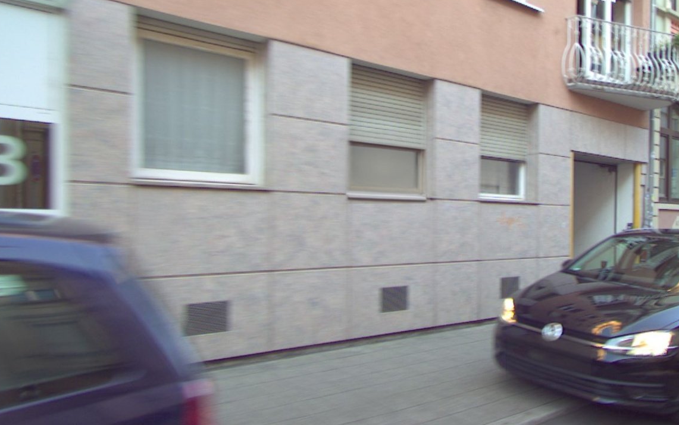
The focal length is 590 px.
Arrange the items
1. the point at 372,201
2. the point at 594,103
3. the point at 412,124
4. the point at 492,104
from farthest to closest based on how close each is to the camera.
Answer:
the point at 594,103, the point at 492,104, the point at 412,124, the point at 372,201

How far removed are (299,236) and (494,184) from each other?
3.86 meters

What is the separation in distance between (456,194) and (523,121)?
2001mm

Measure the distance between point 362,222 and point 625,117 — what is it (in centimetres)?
601

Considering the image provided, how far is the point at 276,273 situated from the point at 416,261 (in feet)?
6.21

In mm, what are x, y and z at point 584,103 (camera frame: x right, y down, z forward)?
(3905, -1671, 9162)

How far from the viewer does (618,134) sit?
9753 mm

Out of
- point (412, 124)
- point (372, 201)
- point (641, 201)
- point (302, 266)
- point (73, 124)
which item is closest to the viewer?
point (73, 124)

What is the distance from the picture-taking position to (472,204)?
24.9ft

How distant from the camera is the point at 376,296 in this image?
6654 millimetres

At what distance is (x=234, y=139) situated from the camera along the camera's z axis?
6037 mm

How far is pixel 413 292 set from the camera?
6.98 metres

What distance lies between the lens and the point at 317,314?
20.3 feet

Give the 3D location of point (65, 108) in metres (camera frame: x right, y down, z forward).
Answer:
(-2.16, -0.78, 4.94)

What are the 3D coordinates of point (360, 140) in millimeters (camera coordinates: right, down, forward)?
(249, -783, 6807)

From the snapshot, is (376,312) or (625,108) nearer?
(376,312)

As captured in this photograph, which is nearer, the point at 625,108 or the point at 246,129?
the point at 246,129

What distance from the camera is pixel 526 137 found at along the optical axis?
861 centimetres

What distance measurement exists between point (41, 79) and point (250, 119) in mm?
1850

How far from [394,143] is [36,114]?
374 cm

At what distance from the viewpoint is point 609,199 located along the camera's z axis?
429 inches

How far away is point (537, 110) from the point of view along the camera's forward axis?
8559 millimetres

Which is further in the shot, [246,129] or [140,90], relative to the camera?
[246,129]
